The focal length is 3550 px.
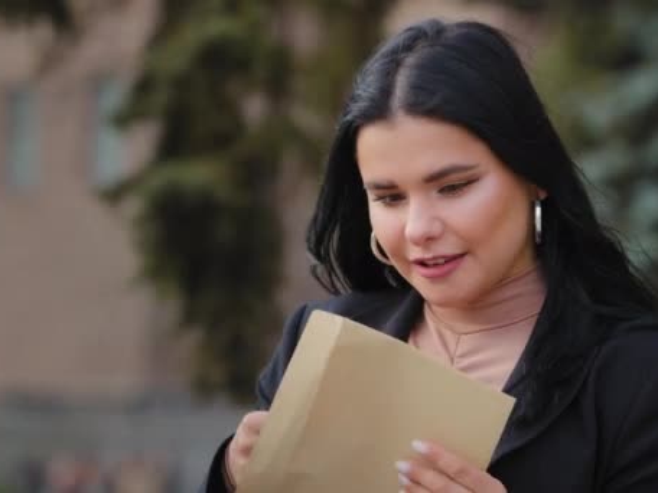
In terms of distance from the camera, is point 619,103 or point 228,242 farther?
point 619,103

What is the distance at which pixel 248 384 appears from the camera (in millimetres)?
19529

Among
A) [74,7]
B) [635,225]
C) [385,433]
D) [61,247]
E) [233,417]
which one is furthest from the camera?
[61,247]

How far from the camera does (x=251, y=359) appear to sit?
19264 millimetres

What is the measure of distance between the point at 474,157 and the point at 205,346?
14.3 metres

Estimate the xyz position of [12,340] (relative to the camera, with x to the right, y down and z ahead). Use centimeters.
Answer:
(-540, 161, 6055)

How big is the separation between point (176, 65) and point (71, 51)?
1712 millimetres

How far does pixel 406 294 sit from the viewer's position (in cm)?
566

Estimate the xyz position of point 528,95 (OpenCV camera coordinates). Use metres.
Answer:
(0.29, -0.22, 5.18)

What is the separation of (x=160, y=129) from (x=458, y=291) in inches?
558

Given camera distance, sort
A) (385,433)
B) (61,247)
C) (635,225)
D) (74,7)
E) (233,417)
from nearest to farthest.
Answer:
(385,433)
(74,7)
(635,225)
(233,417)
(61,247)

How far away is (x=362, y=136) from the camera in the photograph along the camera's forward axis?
518 centimetres

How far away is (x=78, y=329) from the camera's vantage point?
59.0 metres

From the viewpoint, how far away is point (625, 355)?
509cm

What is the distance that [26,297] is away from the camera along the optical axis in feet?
199

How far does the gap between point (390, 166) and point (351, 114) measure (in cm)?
27

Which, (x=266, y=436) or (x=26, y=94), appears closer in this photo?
(x=266, y=436)

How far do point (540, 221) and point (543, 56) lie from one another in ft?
84.6

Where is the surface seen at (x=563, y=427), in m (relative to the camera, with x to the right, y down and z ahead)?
(0.33, 0.26, 5.07)

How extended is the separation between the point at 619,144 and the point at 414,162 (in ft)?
69.4

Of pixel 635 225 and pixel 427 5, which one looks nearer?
pixel 635 225

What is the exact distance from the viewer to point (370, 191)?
5.12 m

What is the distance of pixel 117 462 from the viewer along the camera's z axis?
1860 inches
